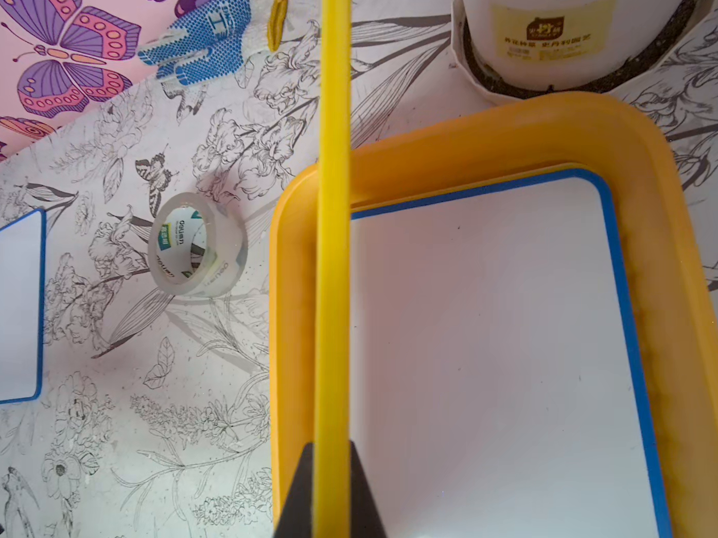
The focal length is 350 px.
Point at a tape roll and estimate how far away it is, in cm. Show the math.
Location: (188, 243)
Edges: (149, 241), (246, 248)
Apparent span = √((246 − 149)² + (248 − 241)²) = 97 px
Real span ≈ 11.1 cm
Depth = focal length × real span / apparent span = 350 × 11.1 / 97 = 40.1 cm
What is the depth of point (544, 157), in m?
0.225
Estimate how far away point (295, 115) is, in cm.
37.8
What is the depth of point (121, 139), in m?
0.522
